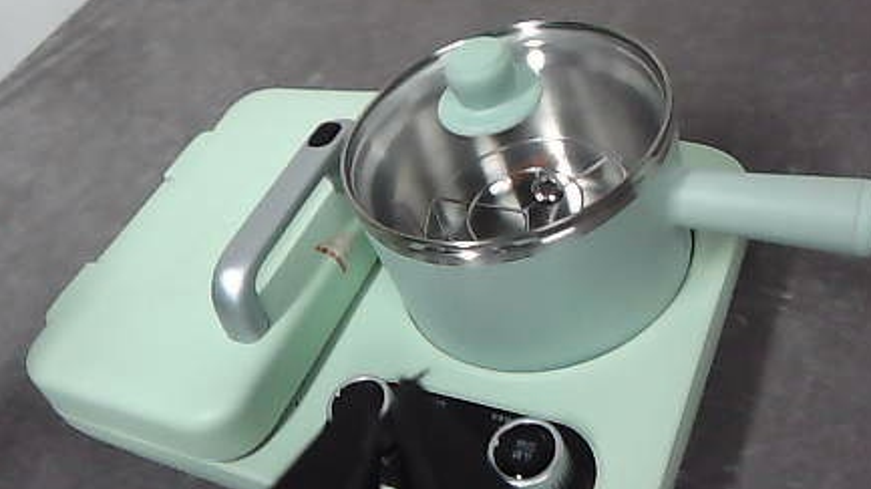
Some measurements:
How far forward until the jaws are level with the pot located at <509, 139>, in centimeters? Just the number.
29.5
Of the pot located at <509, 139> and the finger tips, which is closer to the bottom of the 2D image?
the finger tips
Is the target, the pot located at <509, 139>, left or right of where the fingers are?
right
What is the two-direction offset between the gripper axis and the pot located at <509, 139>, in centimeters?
right: 5.8, then down: 5.5
